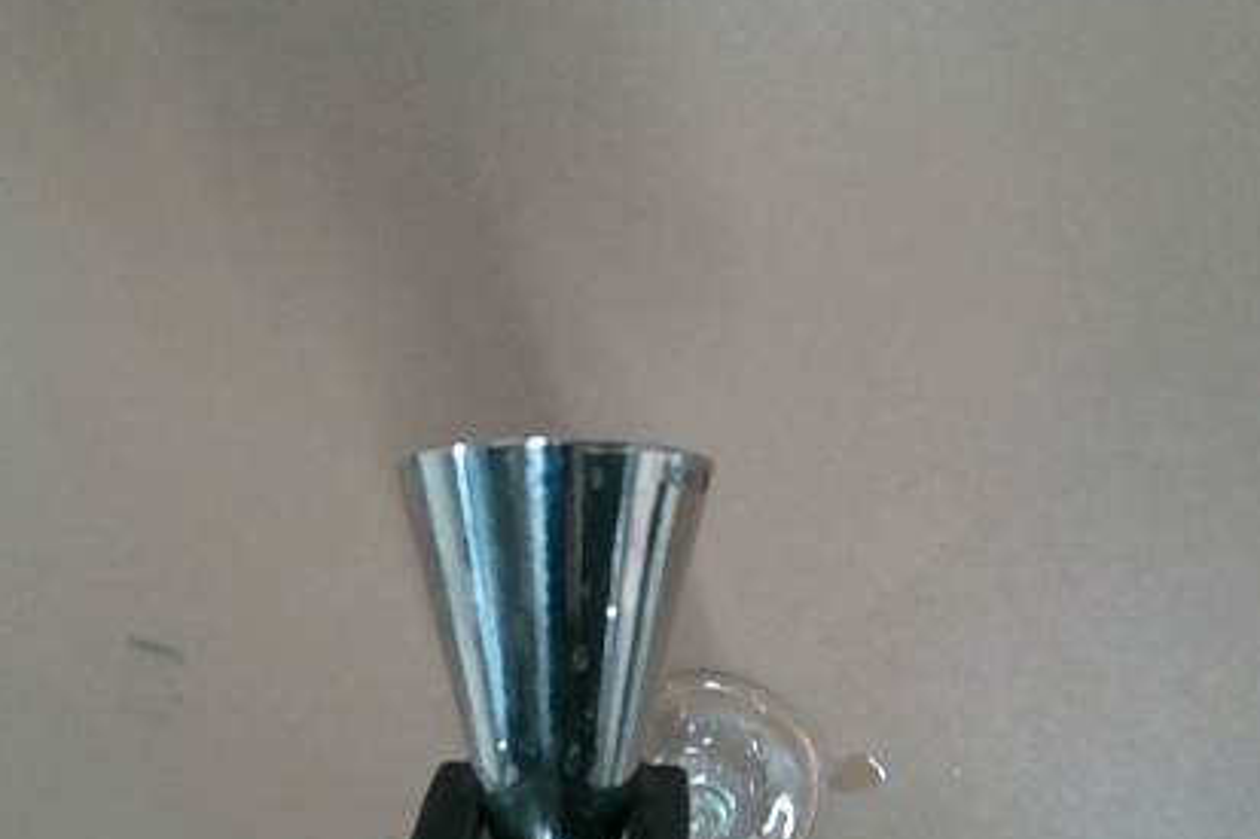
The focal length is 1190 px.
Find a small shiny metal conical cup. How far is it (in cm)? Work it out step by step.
Location: (550, 541)
Edges: (479, 779), (564, 442)
Size in the image = sqrt((564 - 479)^2 + (779 - 442)^2) = 348 px
True size ≈ 4.3 cm
Depth = focal length * true size / size in the image = 1190 * 4.3 / 348 = 14.7 cm
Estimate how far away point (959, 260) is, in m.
0.332
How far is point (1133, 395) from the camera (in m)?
0.328
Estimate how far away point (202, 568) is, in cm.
37.7
